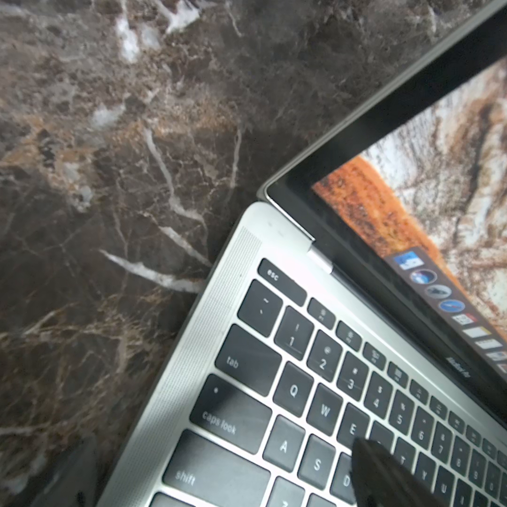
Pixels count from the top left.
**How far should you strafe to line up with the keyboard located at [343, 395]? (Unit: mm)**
52 mm to the right

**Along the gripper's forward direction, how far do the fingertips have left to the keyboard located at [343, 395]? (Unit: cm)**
~3.9 cm

